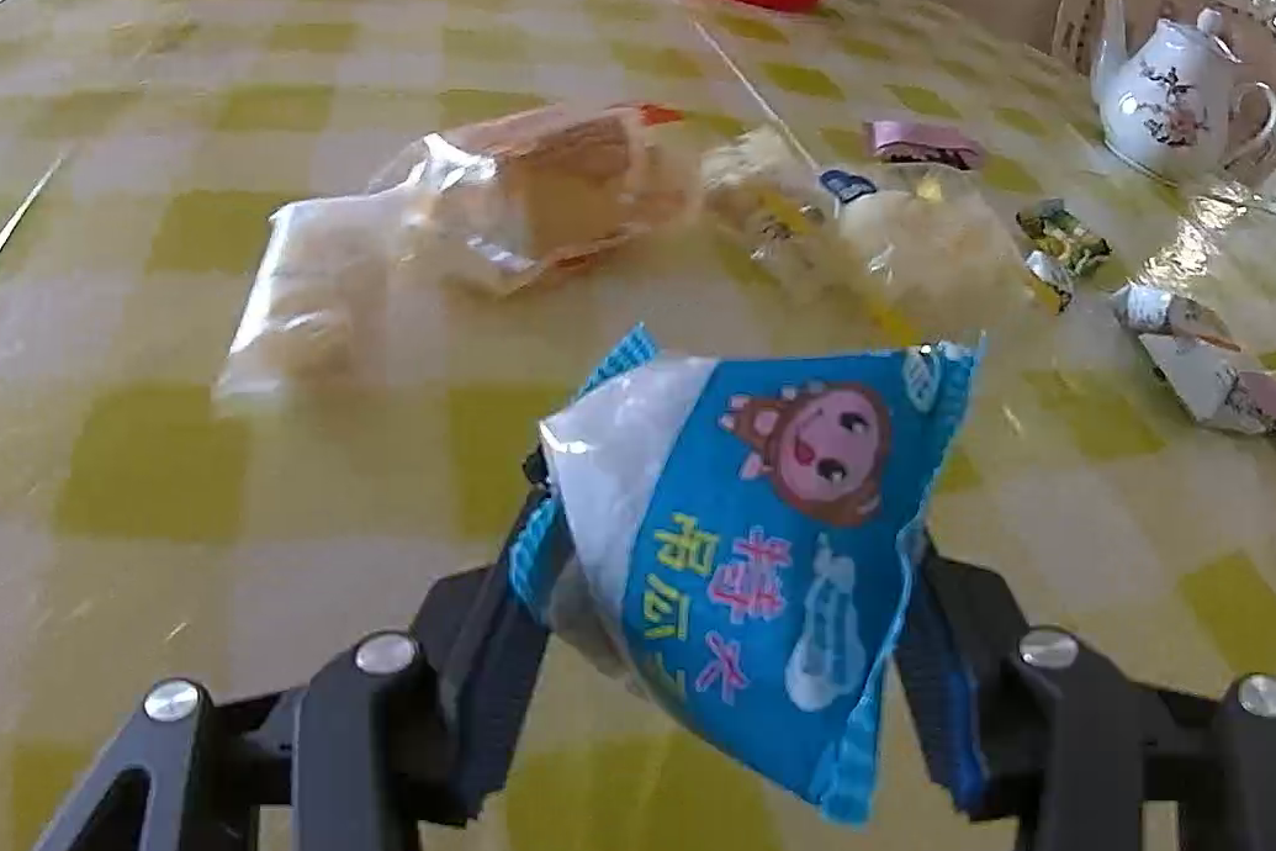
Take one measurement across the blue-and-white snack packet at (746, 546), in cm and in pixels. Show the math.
Real size ≈ 4.5 cm
Opposite edges: (556, 501), (911, 586)
Size in the image = √((911 − 556)² + (586 − 501)²) = 365 px
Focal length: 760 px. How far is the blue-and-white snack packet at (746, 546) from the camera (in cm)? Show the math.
Distance = focal length × real size / size in the image = 760 × 4.5 / 365 = 9.4 cm
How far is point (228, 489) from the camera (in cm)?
16.5
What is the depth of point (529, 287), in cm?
26.5
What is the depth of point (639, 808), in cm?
13.6
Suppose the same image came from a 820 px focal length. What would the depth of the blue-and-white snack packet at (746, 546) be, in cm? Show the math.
Distance = focal length × real size / size in the image = 820 × 4.5 / 365 = 10.1 cm
